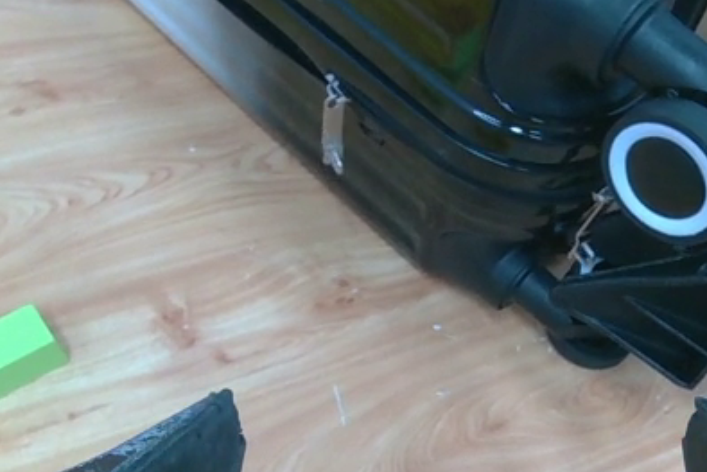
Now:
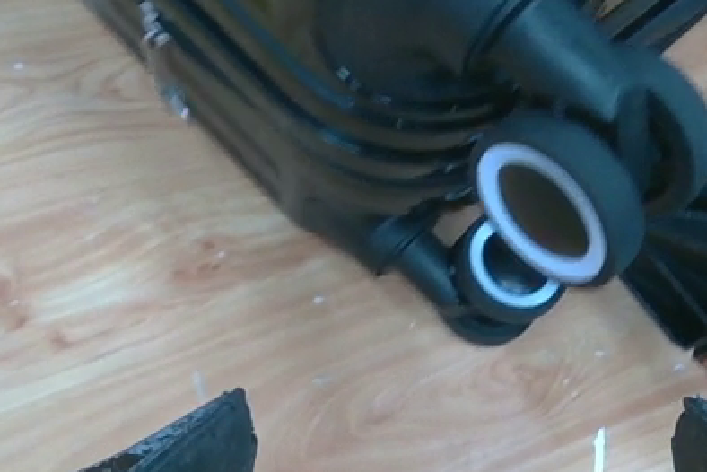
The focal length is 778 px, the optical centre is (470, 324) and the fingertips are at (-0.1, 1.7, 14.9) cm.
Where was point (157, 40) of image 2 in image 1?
[337, 101]
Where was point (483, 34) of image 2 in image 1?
[614, 45]
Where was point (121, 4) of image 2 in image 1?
[287, 90]
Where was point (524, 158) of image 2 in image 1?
[651, 132]
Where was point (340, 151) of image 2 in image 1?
[484, 164]
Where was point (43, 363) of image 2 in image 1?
[209, 376]
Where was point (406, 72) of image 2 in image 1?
[549, 90]
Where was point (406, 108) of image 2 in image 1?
[547, 122]
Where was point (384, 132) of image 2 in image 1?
[527, 147]
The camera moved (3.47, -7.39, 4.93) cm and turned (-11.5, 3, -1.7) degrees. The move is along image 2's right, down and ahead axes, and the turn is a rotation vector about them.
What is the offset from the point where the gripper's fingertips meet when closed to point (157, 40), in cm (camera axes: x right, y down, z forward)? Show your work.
Match in image 1: (337, 101)
Lens distortion: small
With the camera's turn undone = (337, 101) rotated by (11.5, -3, 1.7) degrees = (291, -90)
Shift in x = 291 − 157 = 134 px
Pixels from centre = 291 − 470 = -179 px
Depth = (focal length × move right − pixels from centre × move ahead) / shift = (778 × 3.47 − (-179) × 4.93) / 134 = (2699.66 − (-882.47)) / 134 = 3582.13 / 134 = 26.7 cm
Right of the camera ≈ -10.9 cm
Down from the camera ≈ -9.8 cm
Offset = (right, down, depth) − fingertips = (-10.9, -9.8, 26.7) − (-0.1, 1.7, 14.9) = (-10.8, -11.5, 11.8) cm
Between the fingers? no
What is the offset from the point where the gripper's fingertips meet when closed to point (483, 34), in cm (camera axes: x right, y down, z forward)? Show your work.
Match in image 1: (614, 45)
Lens distortion: small
With the camera's turn undone = (614, 45) rotated by (11.5, -3, 1.7) degrees = (596, -140)
Shift in y = -140 − 34 = -174 px
Pixels from centre = -140 − 324 = -464 px
Depth = (focal length × move down − pixels from centre × move ahead) / shift = (778 × (-7.39) − (-464) × 4.93) / (-174) = (-5749.42 − (-2287.52)) / (-174) = -3461.9 / (-174) = 19.9 cm
Right of the camera = (x − centre x) × depth / focal length = (483 − 470) × 19.9 / 778 = 0.3 cm
Down from the camera = (y − centre y) × depth / focal length = (34 − 324) × 19.9 / 778 = -7.4 cm
Offset = (right, down, depth) − fingertips = (0.3, -7.4, 19.9) − (-0.1, 1.7, 14.9) = (0.4, -9.1, 5.0) cm
Between the fingers? no
